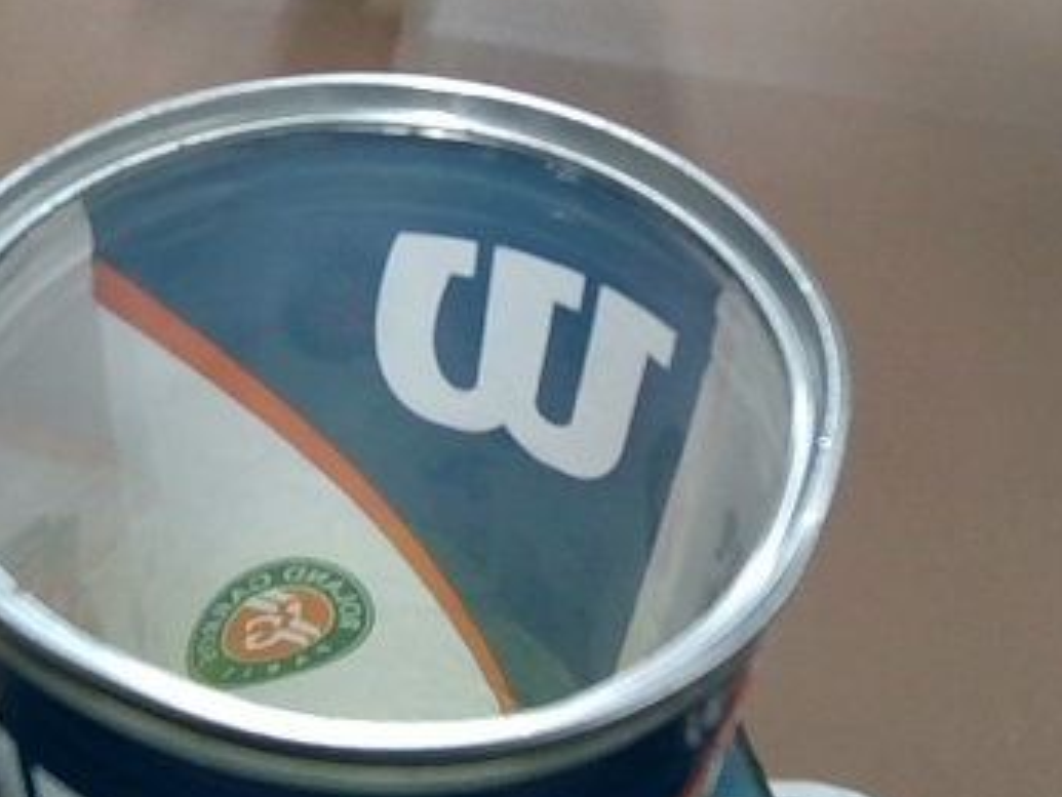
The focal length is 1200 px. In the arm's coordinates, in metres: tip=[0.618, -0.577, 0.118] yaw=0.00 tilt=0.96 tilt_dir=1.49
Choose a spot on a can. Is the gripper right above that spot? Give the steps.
Can: pixel (364, 438)
Spot straight below the gripper: (371, 751)
Gap right in the picture ~ -0.004 m
Gap up in the picture ~ 0.023 m
Picture right, in the arm's axes = (cos(yaw), sin(yaw)) = (cos(0.00), sin(0.00)) = (1.000, 0.000)
Picture up, in the arm's axes = (-sin(yaw), cos(yaw)) = (0.000, 1.000)
Move = gap right * picture right + gap up * picture up = -0.004 * (1.000, 0.000) + 0.023 * (0.000, 1.000) = (-0.004, 0.023) m
Target = tip + move = (0.618, -0.577) + (-0.004, 0.023) = (0.614, -0.554) m
Distance to move = sqrt((-0.004)**2 + 0.023**2) = 0.023 m
Lined up (within 0.02 m)? 0.023 >= 0.02, so no
